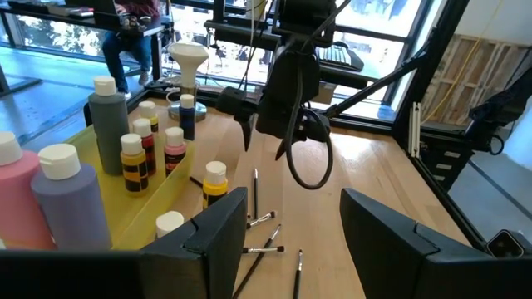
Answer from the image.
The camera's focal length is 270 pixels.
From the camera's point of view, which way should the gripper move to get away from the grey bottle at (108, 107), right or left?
right
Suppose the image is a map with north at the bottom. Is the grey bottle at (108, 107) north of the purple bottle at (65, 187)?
no
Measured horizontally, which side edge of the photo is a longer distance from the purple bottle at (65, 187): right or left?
right
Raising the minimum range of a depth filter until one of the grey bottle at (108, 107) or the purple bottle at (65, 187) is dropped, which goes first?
the purple bottle
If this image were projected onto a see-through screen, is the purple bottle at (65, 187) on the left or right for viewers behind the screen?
right
